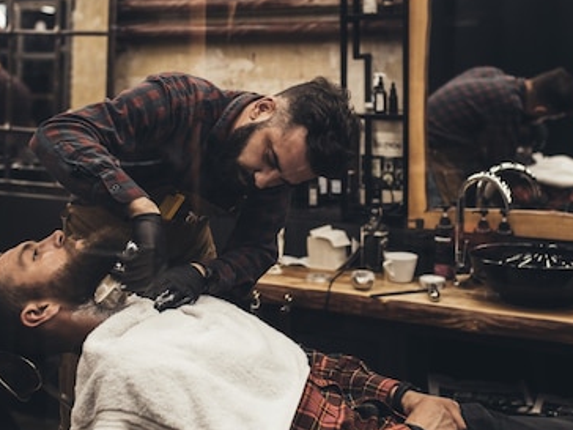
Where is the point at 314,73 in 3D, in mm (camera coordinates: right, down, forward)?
(99, -507, 3284)

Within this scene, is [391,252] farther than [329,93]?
Yes

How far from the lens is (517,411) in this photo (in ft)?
9.41

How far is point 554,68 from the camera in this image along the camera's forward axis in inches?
119

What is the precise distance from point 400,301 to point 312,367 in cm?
65

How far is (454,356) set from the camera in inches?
118

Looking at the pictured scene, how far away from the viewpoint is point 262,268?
246 centimetres

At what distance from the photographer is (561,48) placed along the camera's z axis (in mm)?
2991

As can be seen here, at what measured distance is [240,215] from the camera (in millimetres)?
2283

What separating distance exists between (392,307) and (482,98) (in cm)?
83

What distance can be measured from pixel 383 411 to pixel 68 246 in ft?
2.89

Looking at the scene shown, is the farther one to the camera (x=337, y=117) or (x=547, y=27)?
(x=547, y=27)

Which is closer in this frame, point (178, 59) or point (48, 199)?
point (48, 199)

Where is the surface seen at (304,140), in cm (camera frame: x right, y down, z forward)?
(4, -17, 216)

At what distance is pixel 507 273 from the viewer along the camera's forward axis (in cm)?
281

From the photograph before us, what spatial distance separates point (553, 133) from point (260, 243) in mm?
1222

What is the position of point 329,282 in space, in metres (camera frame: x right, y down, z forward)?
(0.14, 0.22, 3.04)

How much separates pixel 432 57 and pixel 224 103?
1.21m

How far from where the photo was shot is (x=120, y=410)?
6.10 feet

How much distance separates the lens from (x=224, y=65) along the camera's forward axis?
3085 mm

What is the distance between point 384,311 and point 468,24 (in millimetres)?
1041
